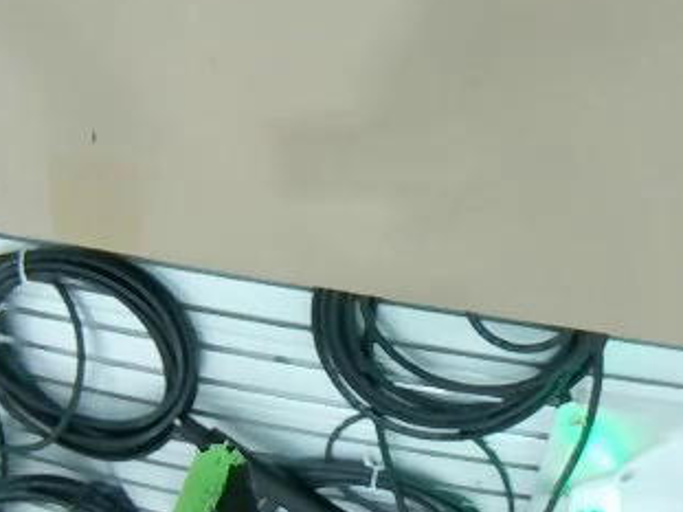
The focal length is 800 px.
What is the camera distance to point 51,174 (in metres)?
0.332

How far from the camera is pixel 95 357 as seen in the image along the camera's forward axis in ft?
1.848

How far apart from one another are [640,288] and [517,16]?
0.395 feet

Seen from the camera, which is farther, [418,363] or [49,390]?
[49,390]

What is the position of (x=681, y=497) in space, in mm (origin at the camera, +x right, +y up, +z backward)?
(215, -156, -463)

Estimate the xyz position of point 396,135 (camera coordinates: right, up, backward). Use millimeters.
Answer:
(20, 45, -294)

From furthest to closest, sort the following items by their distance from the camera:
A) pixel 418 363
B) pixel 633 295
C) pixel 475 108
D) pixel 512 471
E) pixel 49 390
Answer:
pixel 49 390, pixel 512 471, pixel 418 363, pixel 633 295, pixel 475 108

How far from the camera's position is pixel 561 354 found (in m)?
0.488

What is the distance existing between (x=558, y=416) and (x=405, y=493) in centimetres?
13.0

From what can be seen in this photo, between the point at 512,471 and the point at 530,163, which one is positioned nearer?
the point at 530,163

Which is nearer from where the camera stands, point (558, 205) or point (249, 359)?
point (558, 205)

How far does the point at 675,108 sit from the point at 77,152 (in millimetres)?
238

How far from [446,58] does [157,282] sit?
12.12 inches

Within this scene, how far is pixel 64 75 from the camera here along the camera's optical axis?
1.012 ft

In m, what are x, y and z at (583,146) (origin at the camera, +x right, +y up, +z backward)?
(0.088, 0.041, -0.282)

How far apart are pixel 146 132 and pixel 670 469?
39.0 cm

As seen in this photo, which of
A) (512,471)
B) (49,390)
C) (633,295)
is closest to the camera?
(633,295)

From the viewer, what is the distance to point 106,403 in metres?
0.582

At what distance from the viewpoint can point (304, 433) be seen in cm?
56.3

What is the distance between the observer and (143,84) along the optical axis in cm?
30.4

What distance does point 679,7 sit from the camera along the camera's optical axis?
0.251 metres

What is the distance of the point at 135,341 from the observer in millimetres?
550

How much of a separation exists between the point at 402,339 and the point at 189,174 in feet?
0.751
